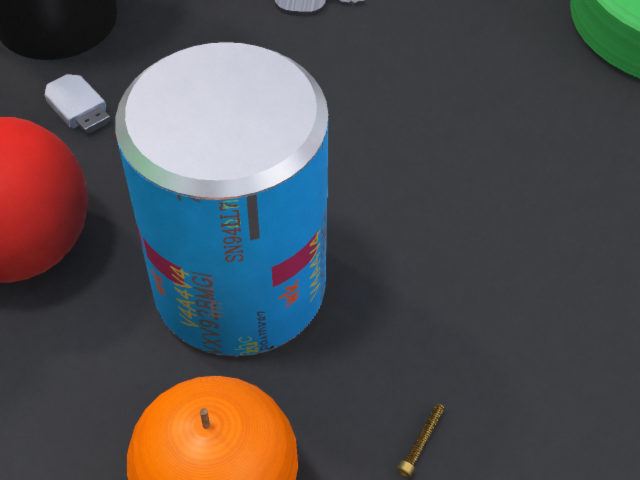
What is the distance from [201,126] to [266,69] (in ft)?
0.115

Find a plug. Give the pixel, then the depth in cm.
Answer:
(77, 103), 48.7 cm

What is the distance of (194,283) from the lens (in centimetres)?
36.8

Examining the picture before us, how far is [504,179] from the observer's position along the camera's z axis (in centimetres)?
46.9

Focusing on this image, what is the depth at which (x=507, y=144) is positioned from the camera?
0.483 meters

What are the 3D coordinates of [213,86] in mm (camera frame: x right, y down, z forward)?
(-37, -54, 350)

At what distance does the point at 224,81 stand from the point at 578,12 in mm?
248

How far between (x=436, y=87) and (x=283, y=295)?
0.572ft

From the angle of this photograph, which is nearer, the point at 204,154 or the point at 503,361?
the point at 204,154

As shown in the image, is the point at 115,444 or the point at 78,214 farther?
the point at 78,214

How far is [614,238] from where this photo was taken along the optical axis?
0.449 m

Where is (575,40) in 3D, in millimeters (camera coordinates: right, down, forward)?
(135, -106, 527)

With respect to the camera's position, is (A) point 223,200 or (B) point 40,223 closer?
(A) point 223,200

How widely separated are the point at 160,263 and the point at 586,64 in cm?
26.5

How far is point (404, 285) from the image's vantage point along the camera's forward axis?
433mm

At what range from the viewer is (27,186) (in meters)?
0.391

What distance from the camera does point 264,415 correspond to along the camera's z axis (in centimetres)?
34.1

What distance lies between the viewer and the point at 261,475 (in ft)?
1.085
